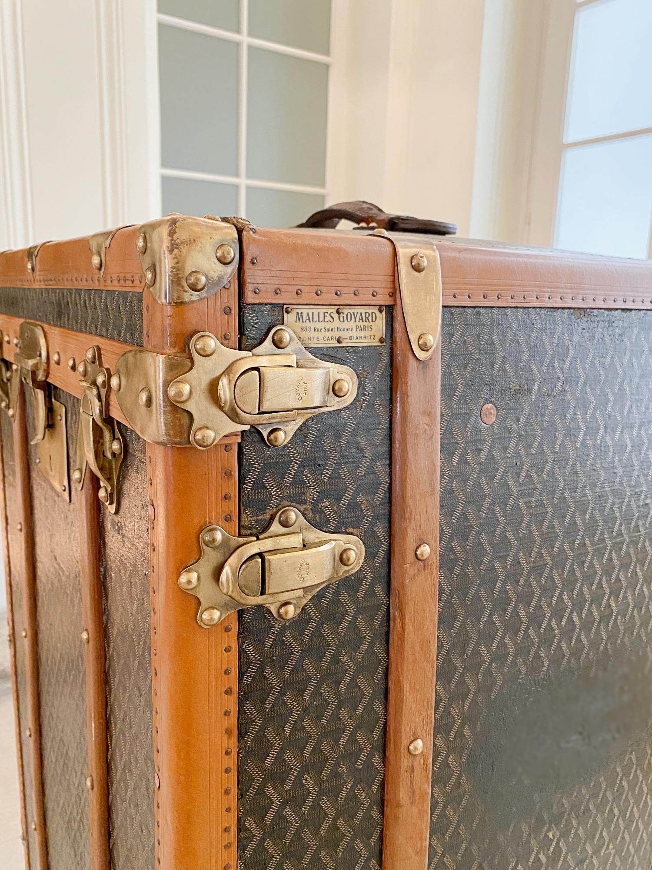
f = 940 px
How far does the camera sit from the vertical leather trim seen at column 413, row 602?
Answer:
The camera is separated from the vertical leather trim seen at column 413, row 602 by 65.5 cm.
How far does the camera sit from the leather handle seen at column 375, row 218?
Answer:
The camera is separated from the leather handle seen at column 375, row 218 by 90.8 cm.
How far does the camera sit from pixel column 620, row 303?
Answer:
The camera is separated from pixel column 620, row 303 by 77.4 cm.
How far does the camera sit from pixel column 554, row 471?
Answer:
The camera is separated from pixel column 554, row 471 by 74.2 cm.
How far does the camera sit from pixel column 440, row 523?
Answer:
The camera is separated from pixel column 440, row 523 by 67.2 cm.
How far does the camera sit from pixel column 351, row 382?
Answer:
The camera is separated from pixel column 351, row 382 by 60.3 cm.
